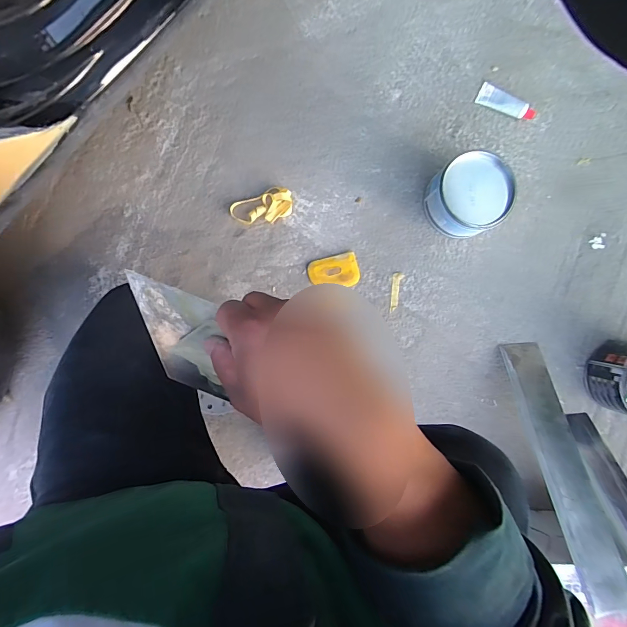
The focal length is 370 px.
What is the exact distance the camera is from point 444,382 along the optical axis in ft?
2.60

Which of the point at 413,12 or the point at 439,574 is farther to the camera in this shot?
the point at 413,12

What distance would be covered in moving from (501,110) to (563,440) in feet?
2.28

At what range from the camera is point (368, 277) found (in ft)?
2.54

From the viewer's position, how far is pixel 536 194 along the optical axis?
778mm

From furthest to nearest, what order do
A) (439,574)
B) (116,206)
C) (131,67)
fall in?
1. (116,206)
2. (131,67)
3. (439,574)

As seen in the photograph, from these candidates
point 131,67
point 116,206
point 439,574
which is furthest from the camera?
point 116,206

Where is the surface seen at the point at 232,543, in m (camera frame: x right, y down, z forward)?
(-0.055, 0.158, 0.260)

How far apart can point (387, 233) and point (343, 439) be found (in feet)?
1.98

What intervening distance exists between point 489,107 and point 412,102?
0.17 meters

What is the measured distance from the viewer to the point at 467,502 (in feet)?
0.78

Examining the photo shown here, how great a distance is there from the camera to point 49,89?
1.309 ft

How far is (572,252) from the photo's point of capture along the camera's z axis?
80.4cm

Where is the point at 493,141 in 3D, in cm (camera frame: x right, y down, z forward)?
(38.5, -36.9, 78.5)

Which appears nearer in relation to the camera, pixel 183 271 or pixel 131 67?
pixel 131 67

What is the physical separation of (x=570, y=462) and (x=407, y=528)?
70.2 centimetres

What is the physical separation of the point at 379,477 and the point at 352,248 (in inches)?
23.01

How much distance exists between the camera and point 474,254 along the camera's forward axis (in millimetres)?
777

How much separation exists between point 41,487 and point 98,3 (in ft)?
1.87

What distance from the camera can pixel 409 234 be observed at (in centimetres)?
77.6

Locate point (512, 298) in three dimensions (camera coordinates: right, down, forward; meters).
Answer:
(0.428, -0.033, 0.788)

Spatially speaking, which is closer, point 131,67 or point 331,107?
point 131,67

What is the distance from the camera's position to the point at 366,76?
765mm
